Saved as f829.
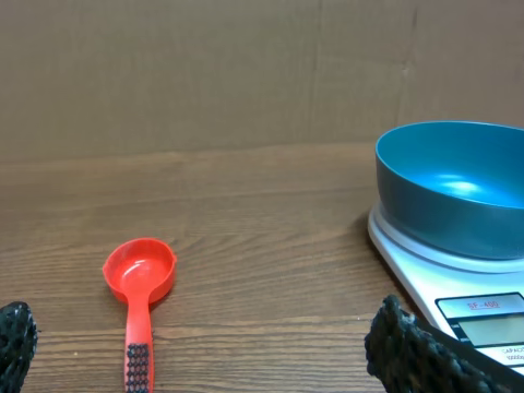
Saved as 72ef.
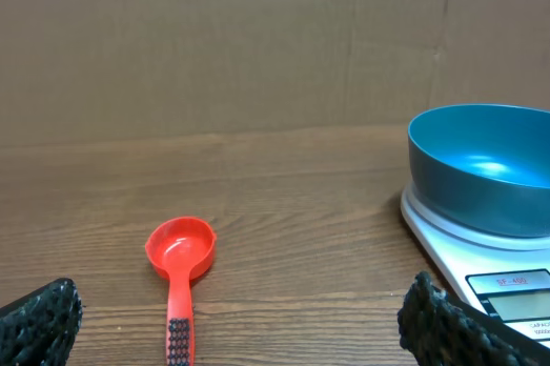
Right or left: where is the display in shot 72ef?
right

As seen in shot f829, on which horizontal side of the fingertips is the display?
right

